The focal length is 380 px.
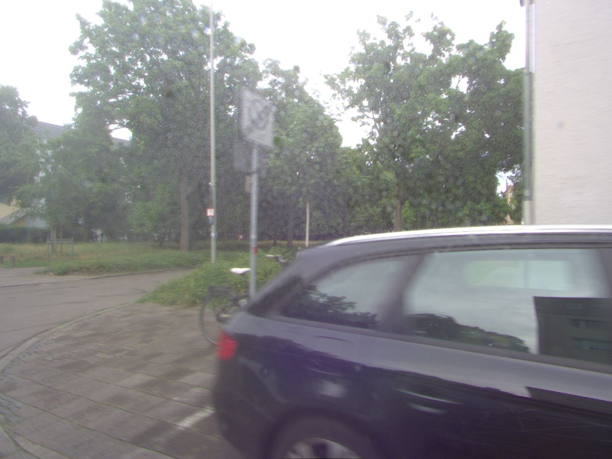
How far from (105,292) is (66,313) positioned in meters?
3.19

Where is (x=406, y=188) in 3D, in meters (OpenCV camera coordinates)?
(6.54, -2.54, 23.99)

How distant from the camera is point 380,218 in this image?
67123mm

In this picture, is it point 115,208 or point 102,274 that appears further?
point 115,208

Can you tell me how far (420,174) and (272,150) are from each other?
52.4 ft

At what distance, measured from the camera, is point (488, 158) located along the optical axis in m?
18.4

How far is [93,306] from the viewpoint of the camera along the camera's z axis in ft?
28.4

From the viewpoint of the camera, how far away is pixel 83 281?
13830mm

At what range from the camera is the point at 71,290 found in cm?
1114

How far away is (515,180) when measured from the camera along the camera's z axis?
71946mm

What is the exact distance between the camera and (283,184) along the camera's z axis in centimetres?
1324

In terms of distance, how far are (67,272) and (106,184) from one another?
19.6m

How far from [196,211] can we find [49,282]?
538 inches

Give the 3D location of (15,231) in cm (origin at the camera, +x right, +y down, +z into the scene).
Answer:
(-2937, 17, 3930)

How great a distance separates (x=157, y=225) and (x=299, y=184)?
18036 mm

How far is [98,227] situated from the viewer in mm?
47123

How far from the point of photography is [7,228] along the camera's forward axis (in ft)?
128

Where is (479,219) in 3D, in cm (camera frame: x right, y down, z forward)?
(3018, -165, 6415)

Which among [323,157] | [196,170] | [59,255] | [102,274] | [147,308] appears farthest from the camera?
[196,170]

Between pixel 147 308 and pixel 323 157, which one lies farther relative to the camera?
pixel 323 157

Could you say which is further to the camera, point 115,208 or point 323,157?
point 115,208

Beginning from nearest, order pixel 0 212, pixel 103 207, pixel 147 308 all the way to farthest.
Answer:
pixel 147 308 → pixel 103 207 → pixel 0 212

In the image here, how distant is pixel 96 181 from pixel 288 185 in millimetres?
24553
